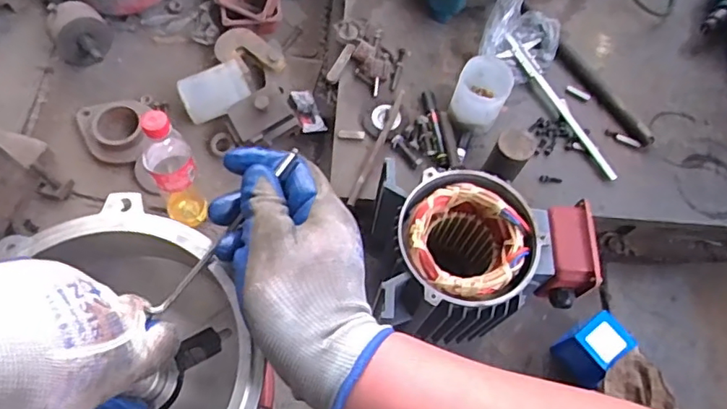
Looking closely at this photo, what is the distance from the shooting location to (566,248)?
638mm

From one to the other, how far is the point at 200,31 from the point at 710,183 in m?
0.886

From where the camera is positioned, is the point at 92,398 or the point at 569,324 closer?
the point at 92,398

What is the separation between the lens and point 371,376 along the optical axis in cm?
29.3

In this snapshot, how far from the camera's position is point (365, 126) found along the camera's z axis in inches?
33.36

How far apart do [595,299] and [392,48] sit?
50.8 centimetres

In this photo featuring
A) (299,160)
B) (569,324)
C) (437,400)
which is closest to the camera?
(437,400)

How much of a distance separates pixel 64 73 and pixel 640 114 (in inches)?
37.97

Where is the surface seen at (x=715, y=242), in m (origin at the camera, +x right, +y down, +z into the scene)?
(0.573, 0.062, 0.900)

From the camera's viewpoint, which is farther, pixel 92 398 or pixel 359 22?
pixel 359 22

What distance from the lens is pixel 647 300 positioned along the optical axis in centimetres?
84.4

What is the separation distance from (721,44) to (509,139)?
508mm

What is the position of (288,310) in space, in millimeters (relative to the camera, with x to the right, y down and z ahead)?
(-41, 58, 304)

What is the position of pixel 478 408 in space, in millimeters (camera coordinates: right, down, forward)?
(57, 102, 276)

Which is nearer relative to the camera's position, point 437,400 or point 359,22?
point 437,400

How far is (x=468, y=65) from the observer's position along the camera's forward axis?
798mm

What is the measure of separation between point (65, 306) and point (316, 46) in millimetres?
807

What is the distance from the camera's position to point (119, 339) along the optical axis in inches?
12.31

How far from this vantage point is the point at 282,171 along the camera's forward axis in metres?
0.367

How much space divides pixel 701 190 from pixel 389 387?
29.74 inches

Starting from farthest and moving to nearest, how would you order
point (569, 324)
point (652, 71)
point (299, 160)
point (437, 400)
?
point (652, 71) > point (569, 324) > point (299, 160) > point (437, 400)

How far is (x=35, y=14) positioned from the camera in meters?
1.003

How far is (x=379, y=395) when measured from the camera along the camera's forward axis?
290 millimetres
